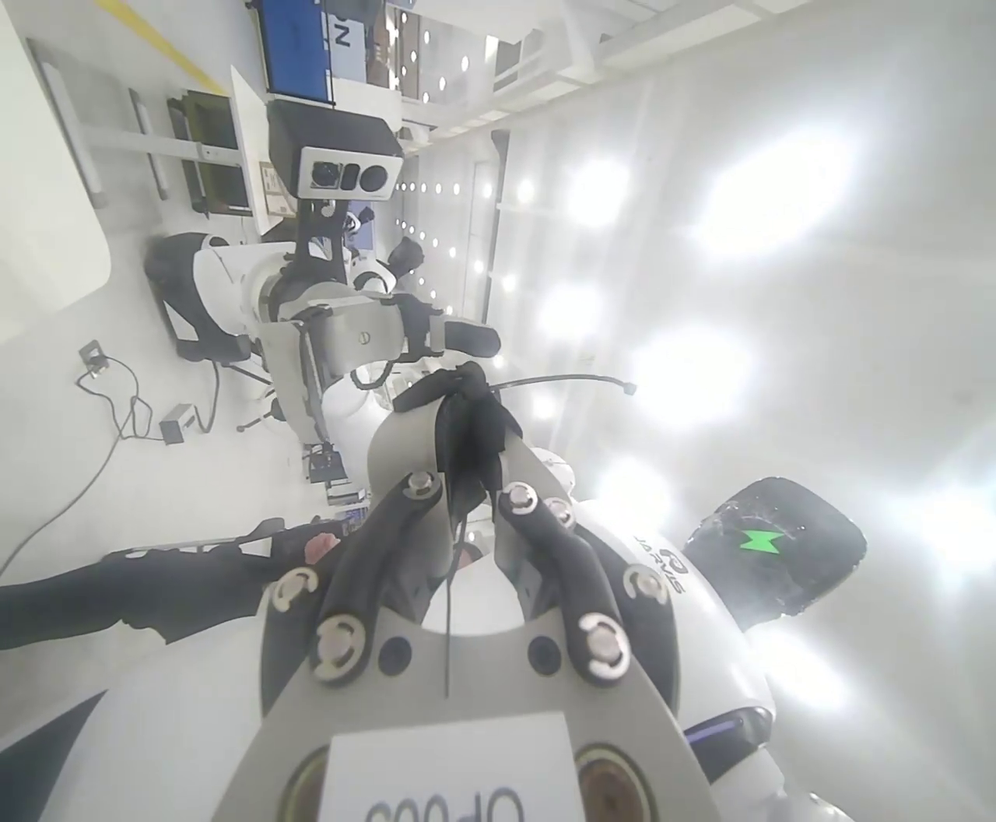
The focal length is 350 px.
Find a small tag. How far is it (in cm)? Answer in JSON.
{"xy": [510, 769], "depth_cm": 4.5}
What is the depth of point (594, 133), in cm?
440.1
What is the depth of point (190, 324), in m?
1.908
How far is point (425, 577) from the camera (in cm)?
9.1
